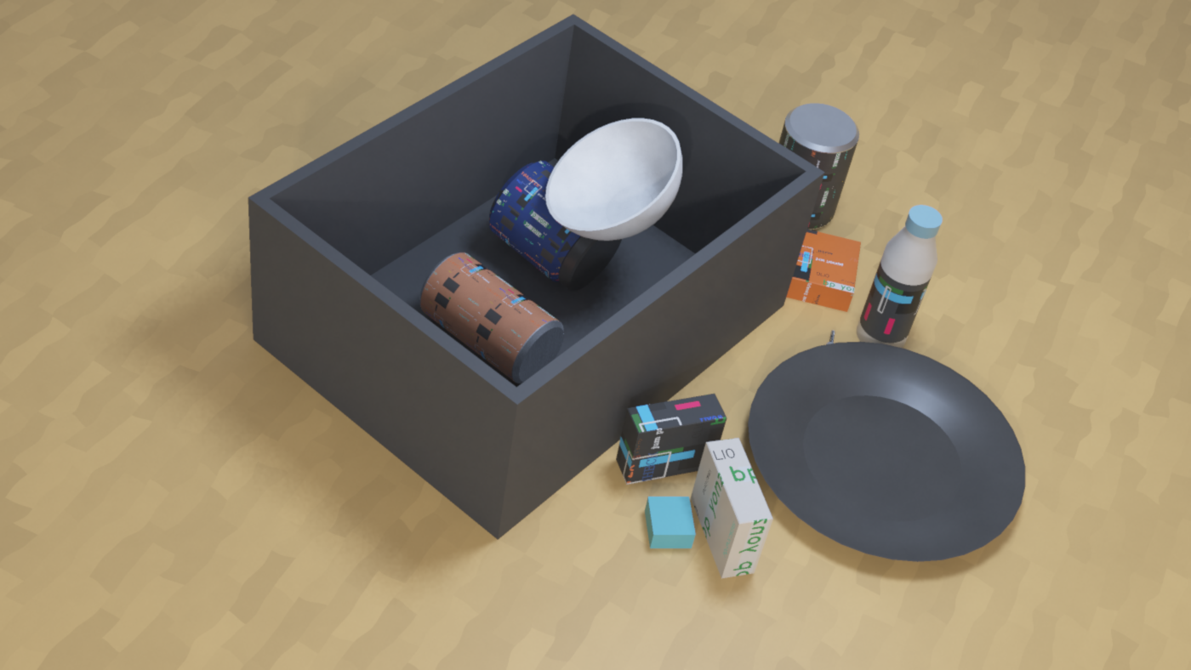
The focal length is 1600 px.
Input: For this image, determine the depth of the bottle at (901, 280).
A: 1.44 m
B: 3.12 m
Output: A
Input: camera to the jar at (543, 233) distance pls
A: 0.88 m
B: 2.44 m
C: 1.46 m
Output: C
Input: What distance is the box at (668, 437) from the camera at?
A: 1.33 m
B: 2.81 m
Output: A
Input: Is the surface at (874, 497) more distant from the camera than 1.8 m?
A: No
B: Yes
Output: A
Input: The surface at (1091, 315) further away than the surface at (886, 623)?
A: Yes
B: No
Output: A
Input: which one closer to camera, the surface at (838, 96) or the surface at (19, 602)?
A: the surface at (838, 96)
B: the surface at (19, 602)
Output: B
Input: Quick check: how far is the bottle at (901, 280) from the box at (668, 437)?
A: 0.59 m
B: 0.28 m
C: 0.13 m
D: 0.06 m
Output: B
